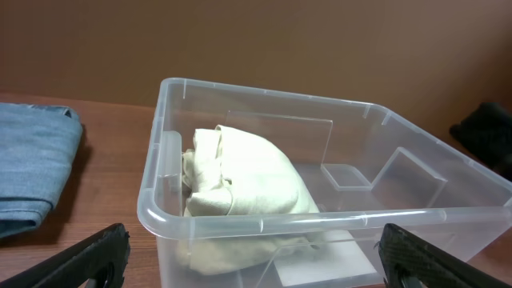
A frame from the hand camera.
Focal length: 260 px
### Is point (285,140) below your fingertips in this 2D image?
no

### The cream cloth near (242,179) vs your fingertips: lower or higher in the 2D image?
higher

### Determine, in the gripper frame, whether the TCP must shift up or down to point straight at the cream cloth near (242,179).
down

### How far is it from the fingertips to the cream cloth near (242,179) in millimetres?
176

